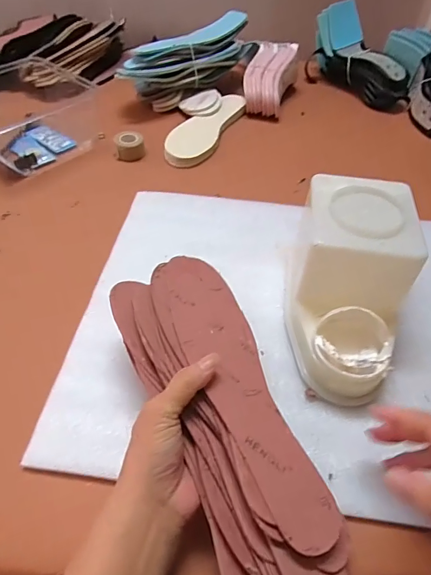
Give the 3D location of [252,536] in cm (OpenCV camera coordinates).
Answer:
(2.4, 15.8, 25.6)

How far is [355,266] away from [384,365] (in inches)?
3.52

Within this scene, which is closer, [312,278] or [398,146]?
[312,278]

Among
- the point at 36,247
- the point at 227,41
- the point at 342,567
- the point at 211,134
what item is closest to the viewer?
the point at 342,567

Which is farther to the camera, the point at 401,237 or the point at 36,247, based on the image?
the point at 36,247

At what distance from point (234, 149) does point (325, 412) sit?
463 millimetres

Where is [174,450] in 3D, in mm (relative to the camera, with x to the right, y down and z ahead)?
(-27, 109, 270)

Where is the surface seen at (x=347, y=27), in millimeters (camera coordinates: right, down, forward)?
(257, -507, 785)

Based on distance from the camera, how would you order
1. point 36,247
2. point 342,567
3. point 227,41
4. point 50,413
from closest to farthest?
point 342,567, point 50,413, point 36,247, point 227,41

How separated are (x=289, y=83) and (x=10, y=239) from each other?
22.15 inches

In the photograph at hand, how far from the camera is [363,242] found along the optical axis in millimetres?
357

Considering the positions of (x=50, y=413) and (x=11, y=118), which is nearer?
(x=50, y=413)

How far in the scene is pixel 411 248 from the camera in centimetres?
34.8

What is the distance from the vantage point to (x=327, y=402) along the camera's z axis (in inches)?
14.32

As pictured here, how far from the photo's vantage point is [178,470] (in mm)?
275

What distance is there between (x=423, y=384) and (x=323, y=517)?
18.4 cm

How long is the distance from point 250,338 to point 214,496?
0.132 metres

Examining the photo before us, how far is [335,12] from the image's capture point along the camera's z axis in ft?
2.530

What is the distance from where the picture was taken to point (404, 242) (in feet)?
1.169

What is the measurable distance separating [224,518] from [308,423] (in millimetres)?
125

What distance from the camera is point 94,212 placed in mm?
572

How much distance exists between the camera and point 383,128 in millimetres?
703

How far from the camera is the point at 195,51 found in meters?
0.718
